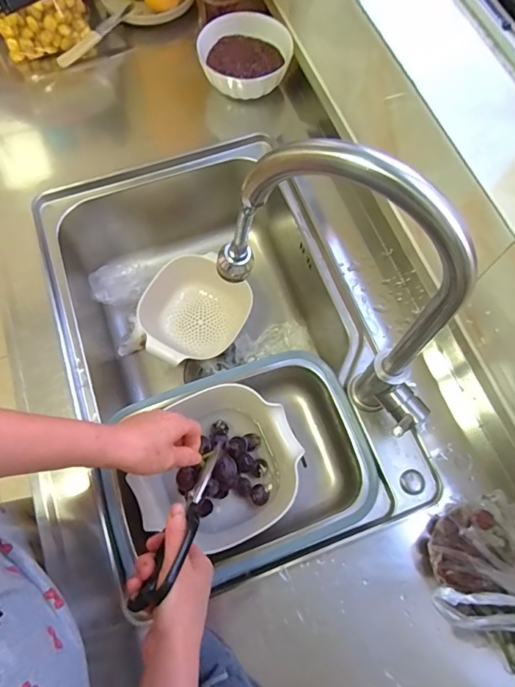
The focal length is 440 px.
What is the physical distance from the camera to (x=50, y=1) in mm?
762

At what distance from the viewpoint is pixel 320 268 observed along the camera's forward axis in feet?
2.31

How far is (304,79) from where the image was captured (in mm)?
820

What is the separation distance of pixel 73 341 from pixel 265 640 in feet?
1.53

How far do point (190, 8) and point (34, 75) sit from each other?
32.3 centimetres

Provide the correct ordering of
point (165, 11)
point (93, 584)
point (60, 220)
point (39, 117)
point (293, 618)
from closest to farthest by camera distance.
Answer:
1. point (293, 618)
2. point (93, 584)
3. point (60, 220)
4. point (165, 11)
5. point (39, 117)

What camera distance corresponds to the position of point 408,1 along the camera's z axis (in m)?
0.57

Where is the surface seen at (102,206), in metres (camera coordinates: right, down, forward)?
(-0.271, -0.239, 0.777)

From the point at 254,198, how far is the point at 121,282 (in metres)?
0.53

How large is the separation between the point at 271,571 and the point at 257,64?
77.2 centimetres

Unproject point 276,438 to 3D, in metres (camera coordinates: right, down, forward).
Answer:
(0.025, 0.129, 0.605)

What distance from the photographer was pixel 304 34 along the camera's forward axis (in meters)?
0.78

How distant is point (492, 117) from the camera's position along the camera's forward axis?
1.673 ft

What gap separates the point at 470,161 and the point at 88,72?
2.465 ft

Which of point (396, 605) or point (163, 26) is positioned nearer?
point (396, 605)

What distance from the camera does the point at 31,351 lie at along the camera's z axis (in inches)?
24.87

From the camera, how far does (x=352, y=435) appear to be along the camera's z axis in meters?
0.61

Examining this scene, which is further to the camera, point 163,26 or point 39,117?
point 39,117

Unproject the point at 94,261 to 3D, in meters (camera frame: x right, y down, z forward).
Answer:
(-0.313, -0.157, 0.852)

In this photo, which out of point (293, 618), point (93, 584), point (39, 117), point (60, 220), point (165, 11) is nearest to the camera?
point (293, 618)

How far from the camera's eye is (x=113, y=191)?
0.76 meters

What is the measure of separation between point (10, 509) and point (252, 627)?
355 millimetres

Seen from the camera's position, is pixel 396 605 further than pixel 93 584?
No
